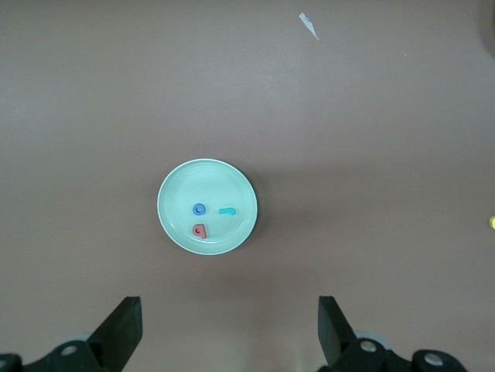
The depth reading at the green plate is 61.2 cm.
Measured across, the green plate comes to 19.8 cm.
